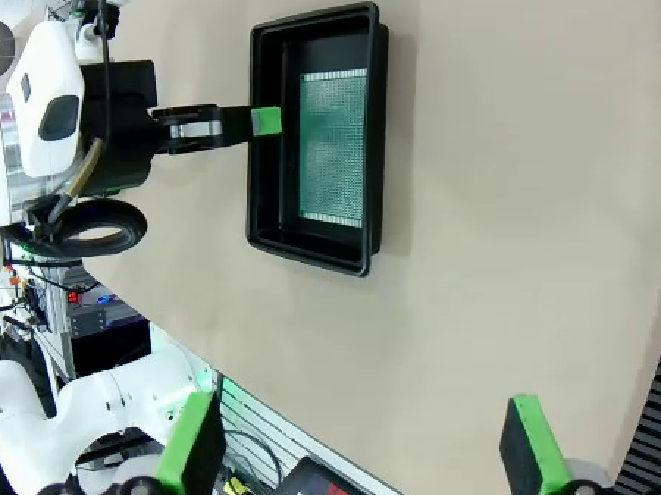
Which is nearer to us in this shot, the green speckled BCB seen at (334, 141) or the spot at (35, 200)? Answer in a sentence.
In the comparison between the green speckled BCB seen at (334, 141) and the spot at (35, 200), the closer to the camera is the spot at (35, 200).
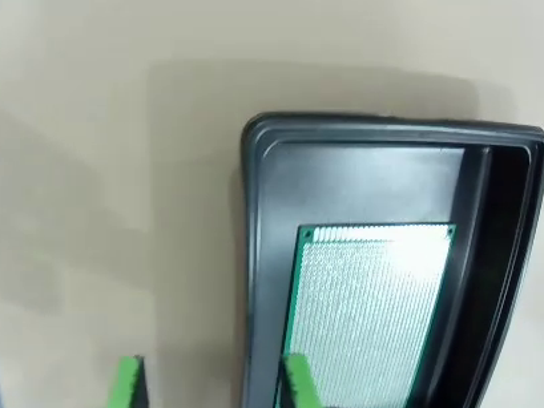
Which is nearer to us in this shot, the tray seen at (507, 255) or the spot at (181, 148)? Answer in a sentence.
In the comparison between the tray seen at (507, 255) and the spot at (181, 148), the closer to the camera is the spot at (181, 148).
